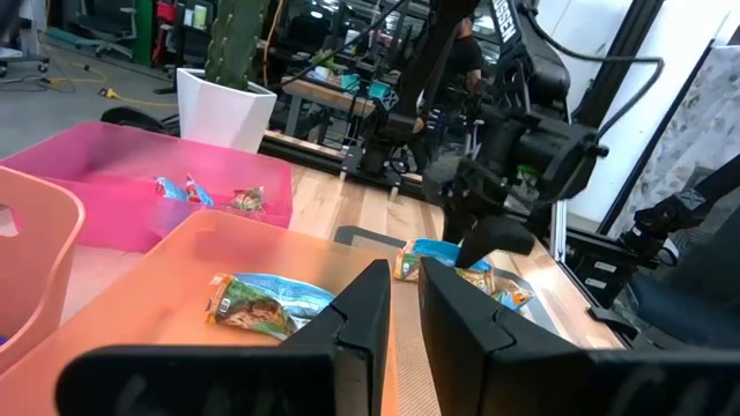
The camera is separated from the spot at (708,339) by 148.1 cm.
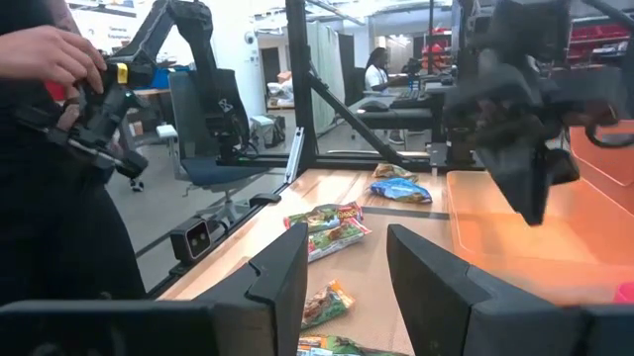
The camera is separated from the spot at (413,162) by 73.3 cm.
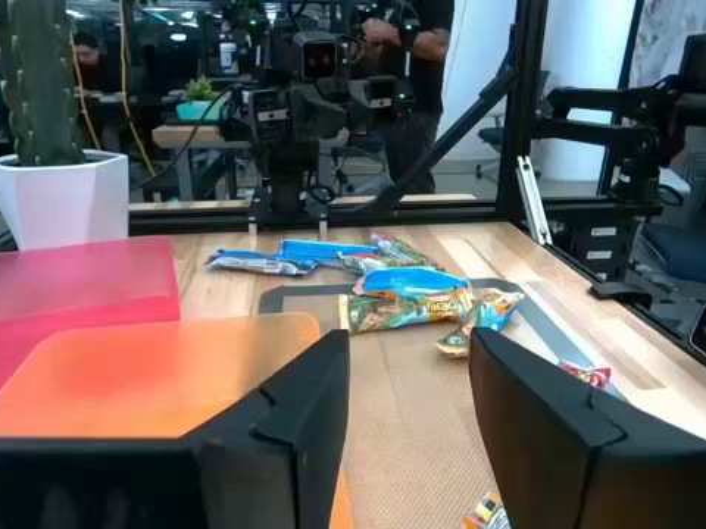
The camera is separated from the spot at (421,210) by 78.9 cm.
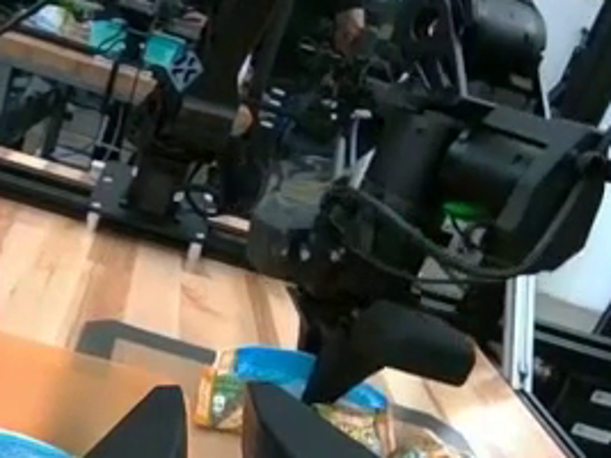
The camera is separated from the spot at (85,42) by 230.9 cm.
